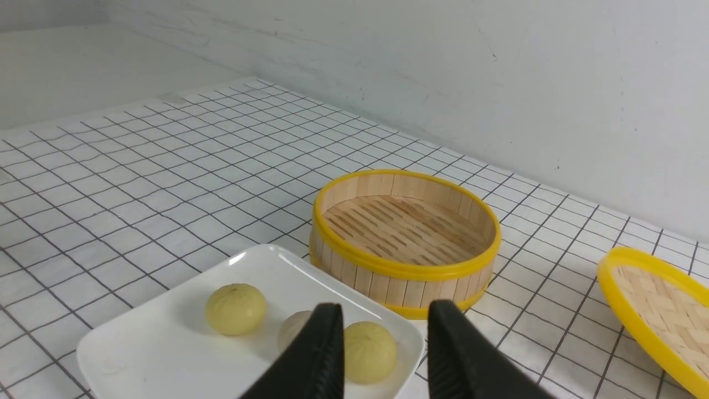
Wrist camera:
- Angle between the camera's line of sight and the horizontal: 29 deg
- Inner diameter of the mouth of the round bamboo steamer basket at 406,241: 0.21 m
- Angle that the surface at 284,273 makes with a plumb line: 79 deg
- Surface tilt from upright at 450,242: 90 deg
